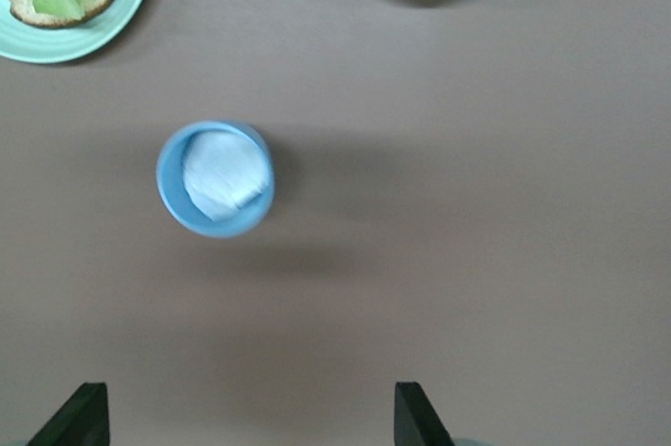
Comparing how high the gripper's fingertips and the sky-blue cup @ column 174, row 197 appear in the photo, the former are lower.
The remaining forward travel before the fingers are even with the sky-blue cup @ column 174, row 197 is 204 millimetres.
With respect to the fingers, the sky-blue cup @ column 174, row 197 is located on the left.
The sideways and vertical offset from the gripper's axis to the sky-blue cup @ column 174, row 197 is 71 millimetres to the left and 54 millimetres up.
